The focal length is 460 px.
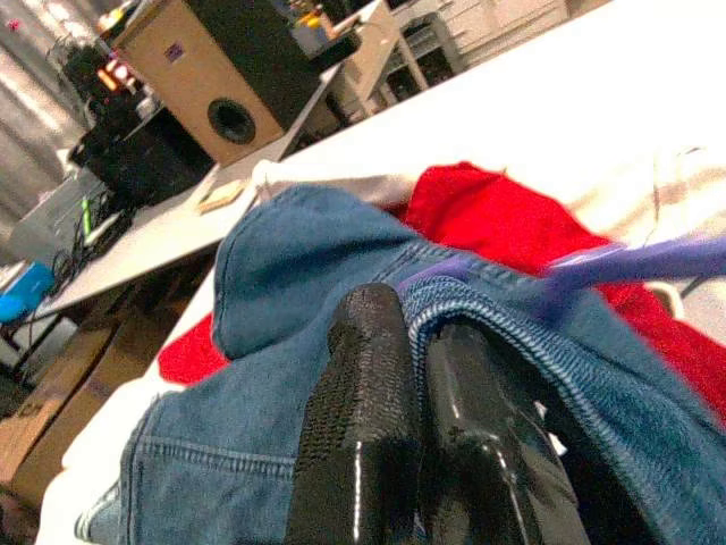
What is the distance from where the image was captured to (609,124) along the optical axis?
416 millimetres

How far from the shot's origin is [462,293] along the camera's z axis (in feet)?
0.258

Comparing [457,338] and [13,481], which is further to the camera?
[13,481]

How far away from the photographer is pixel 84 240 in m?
1.201

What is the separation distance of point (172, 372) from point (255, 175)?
237mm

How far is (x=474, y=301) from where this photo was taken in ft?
0.250

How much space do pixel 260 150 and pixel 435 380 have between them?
1.015m

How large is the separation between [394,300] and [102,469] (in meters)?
0.468

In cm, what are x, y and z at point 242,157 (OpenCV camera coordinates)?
(-28.5, -26.4, 104.7)

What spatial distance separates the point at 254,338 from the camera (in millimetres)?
303

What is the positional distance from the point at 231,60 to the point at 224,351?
2.506 ft

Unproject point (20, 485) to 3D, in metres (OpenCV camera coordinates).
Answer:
(-0.725, 0.444, 0.959)

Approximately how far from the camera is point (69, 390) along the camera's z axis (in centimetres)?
108.3

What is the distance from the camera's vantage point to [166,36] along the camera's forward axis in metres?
0.886

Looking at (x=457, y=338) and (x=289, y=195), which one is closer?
(x=457, y=338)

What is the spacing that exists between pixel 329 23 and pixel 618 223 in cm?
123.2

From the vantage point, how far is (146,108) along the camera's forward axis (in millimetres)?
1088

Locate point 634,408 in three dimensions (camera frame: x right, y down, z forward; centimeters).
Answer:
(4.4, 2.2, 7.6)

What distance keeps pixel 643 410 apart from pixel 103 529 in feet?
1.010

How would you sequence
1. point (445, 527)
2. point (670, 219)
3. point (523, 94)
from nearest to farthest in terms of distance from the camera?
1. point (445, 527)
2. point (670, 219)
3. point (523, 94)

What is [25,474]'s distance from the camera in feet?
3.169

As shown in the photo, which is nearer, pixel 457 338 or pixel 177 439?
pixel 457 338

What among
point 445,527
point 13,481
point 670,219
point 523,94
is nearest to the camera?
point 445,527
